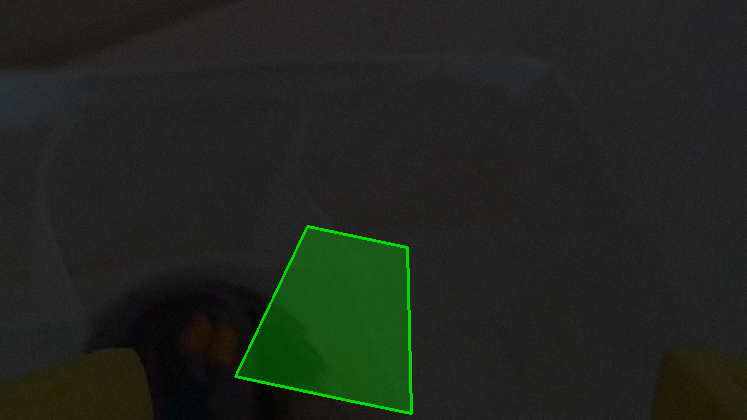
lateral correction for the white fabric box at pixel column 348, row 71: 0.7 inches to the left
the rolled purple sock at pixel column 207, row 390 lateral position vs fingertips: 1.9 inches to the left
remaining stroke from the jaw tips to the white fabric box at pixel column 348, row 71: 7.1 inches
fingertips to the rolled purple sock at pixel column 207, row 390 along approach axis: 3.0 inches
